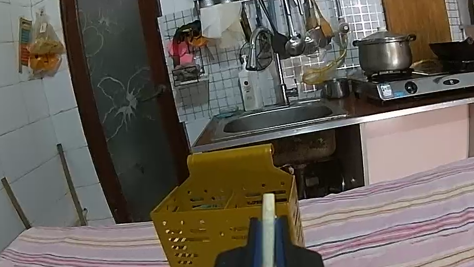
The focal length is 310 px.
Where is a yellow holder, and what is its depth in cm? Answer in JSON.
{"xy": [203, 219], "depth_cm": 30.0}
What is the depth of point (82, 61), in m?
1.54
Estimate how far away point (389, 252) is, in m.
0.35
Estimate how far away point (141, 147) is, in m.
1.71
